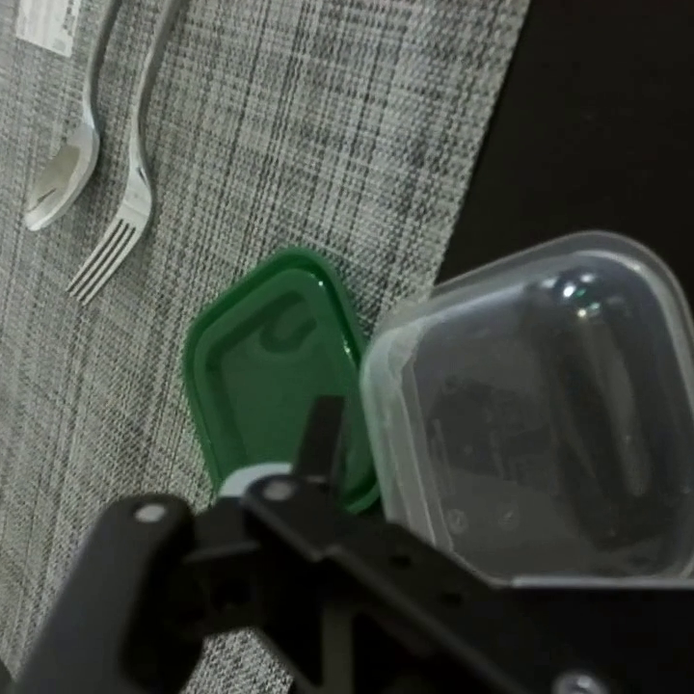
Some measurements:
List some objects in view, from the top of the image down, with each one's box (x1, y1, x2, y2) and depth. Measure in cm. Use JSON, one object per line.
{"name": "metal fork", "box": [67, 0, 183, 305], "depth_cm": 30.0}
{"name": "metal spoon", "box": [23, 0, 120, 230], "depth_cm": 32.0}
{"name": "green plastic lid", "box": [182, 249, 379, 513], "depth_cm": 24.2}

